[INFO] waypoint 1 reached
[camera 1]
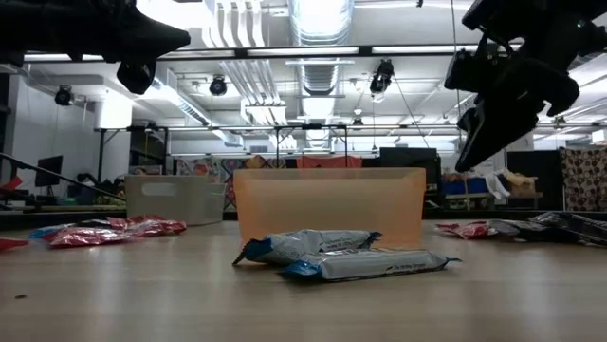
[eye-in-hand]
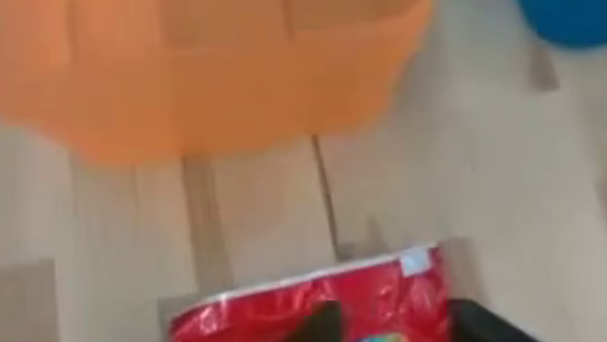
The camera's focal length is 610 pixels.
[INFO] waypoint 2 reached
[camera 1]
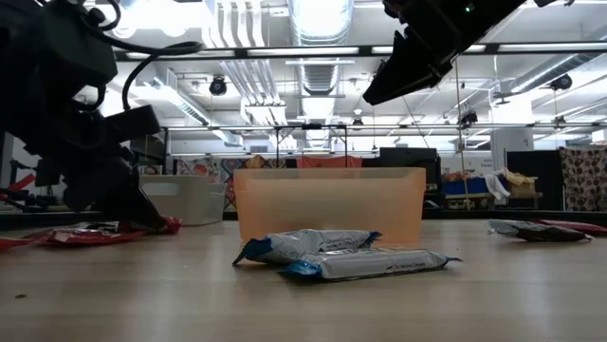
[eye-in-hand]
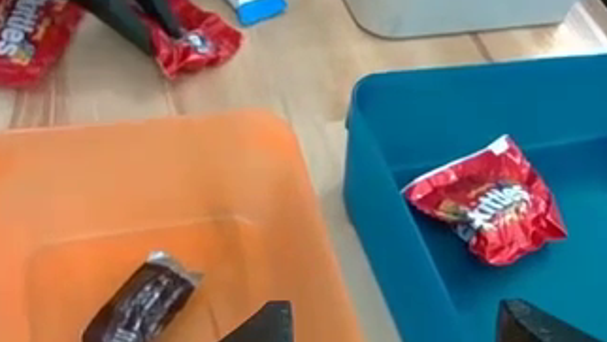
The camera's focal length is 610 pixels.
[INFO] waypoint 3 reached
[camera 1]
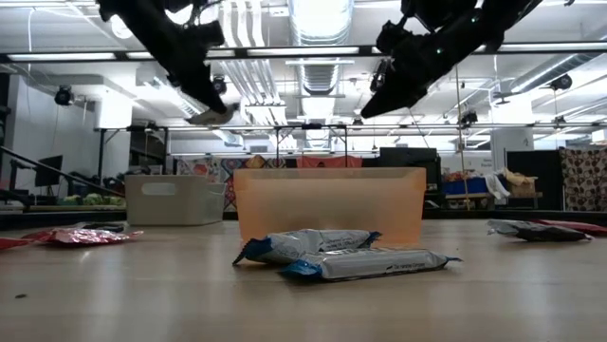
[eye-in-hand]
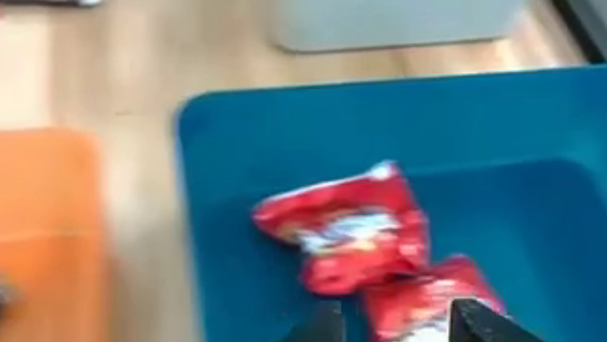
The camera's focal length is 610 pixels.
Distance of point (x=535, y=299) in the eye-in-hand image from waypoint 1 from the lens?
18.1 centimeters

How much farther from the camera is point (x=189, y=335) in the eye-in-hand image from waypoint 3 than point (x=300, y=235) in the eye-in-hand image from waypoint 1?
8.9 centimeters

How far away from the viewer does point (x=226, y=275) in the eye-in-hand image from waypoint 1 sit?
19.1 centimeters

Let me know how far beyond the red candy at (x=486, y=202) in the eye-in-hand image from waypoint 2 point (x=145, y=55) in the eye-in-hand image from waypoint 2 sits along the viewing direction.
6.3 centimeters

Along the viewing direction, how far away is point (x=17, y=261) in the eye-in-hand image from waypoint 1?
19.8 centimeters

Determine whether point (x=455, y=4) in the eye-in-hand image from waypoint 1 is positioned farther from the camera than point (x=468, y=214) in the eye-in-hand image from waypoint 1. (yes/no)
yes

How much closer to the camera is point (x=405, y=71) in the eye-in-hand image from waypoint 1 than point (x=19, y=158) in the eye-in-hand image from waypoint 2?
3.7 centimeters

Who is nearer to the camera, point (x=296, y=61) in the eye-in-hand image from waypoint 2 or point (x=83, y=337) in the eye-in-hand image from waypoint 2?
point (x=83, y=337) in the eye-in-hand image from waypoint 2

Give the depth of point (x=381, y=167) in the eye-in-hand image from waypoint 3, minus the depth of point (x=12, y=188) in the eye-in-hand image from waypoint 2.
8.2 centimeters

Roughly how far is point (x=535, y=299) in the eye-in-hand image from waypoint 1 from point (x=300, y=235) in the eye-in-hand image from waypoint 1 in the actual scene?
7.6 centimeters

